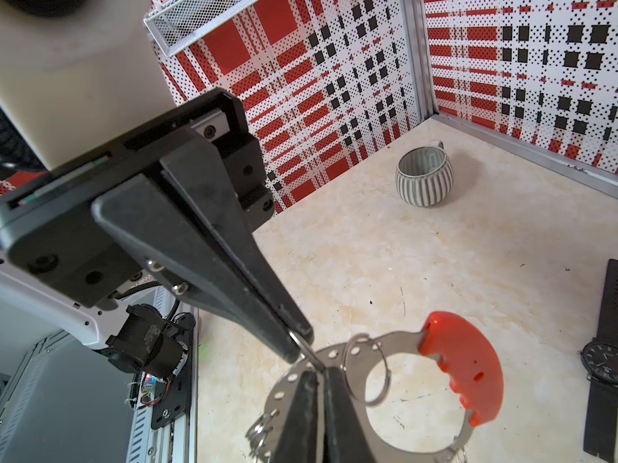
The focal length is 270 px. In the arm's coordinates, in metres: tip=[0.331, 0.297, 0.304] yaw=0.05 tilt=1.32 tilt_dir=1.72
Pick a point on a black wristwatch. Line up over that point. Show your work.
Black wristwatch: pixel (608, 365)
Where the gripper would land: below the image
Offset right in the image ≈ 0.220 m
Offset up in the image ≈ 0.094 m
Image right, in the arm's axes = (cos(yaw), sin(yaw)) = (cos(0.05), sin(0.05)) = (0.999, 0.050)
Image up, in the arm's axes = (-sin(yaw), cos(yaw)) = (-0.050, 0.999)
Move = offset right * image right + offset up * image up = 0.220 * (0.999, 0.050) + 0.094 * (-0.050, 0.999) = (0.215, 0.105) m
Goal = tip + move = (0.331, 0.297) + (0.215, 0.105) = (0.546, 0.402) m
Length of the move = sqrt(0.215^2 + 0.105^2) = 0.239 m
Lined up before the move (within 0.02 m)? 0.239 >= 0.02, so no
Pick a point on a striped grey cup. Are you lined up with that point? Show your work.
Striped grey cup: pixel (424, 177)
Where the gripper would land: below the image
Offset right in the image ≈ 0.120 m
Offset up in the image ≈ 0.378 m
Image right, in the arm's axes = (cos(yaw), sin(yaw)) = (cos(0.05), sin(0.05)) = (0.999, 0.050)
Image up, in the arm's axes = (-sin(yaw), cos(yaw)) = (-0.050, 0.999)
Move = offset right * image right + offset up * image up = 0.120 * (0.999, 0.050) + 0.378 * (-0.050, 0.999) = (0.101, 0.384) m
Goal = tip + move = (0.331, 0.297) + (0.101, 0.384) = (0.432, 0.681) m
Length of the move = sqrt(0.101^2 + 0.384^2) = 0.397 m
Lined up (within 0.02 m)? 0.397 >= 0.02, so no
